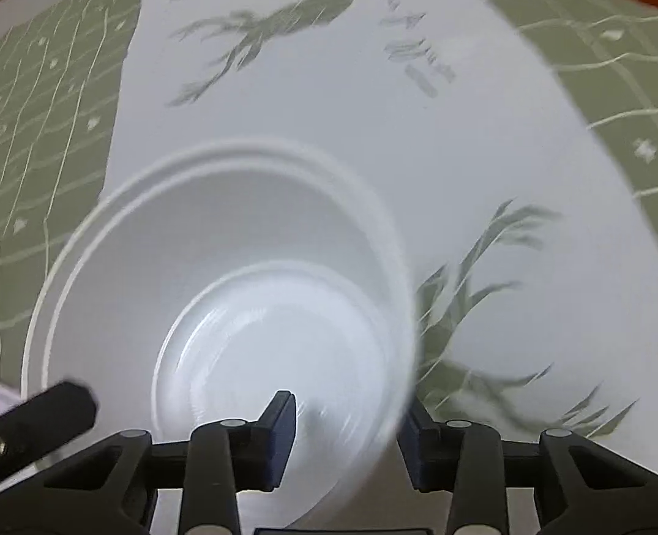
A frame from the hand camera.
How far back from the lens is the spot at pixel <38, 375>?
A. 0.091 m
B. 0.134 m
-> B
Let me know the depth of the spot at pixel <219, 152>.
A. 0.147 m
B. 0.079 m
-> A
I need to know which is nearer the camera, the spot at pixel <522, 396> or the spot at pixel <538, 210>.
A. the spot at pixel <522, 396>
B. the spot at pixel <538, 210>
-> A
What is the true 3D distance from the spot at pixel <522, 396> to the spot at pixel <388, 517>?
A. 0.072 m
B. 0.148 m
C. 0.035 m
-> A
Pick the farther one: the spot at pixel <397, 41> or the spot at pixel <388, 517>.
A. the spot at pixel <397, 41>
B. the spot at pixel <388, 517>
-> A
Camera-to-spot at pixel <490, 228> range?
A. 0.138 m
B. 0.202 m
C. 0.094 m
-> B
